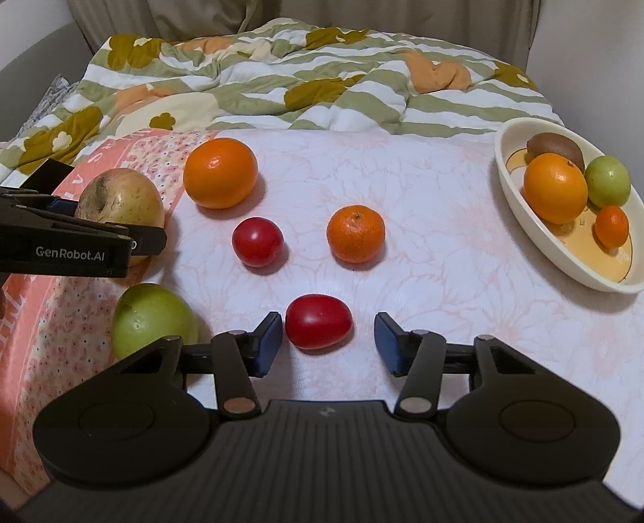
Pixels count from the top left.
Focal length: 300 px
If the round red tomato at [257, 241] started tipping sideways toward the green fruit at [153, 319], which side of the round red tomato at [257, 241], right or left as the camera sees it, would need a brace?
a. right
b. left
b.
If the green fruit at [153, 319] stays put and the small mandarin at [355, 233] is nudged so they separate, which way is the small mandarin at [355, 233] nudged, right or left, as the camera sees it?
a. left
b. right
b.
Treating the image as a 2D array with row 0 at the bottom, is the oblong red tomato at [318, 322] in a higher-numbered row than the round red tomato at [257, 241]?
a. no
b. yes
a.
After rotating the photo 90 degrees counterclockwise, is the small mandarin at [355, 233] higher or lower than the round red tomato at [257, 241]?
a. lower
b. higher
b.
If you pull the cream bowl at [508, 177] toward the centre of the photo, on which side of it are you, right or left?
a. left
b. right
a.
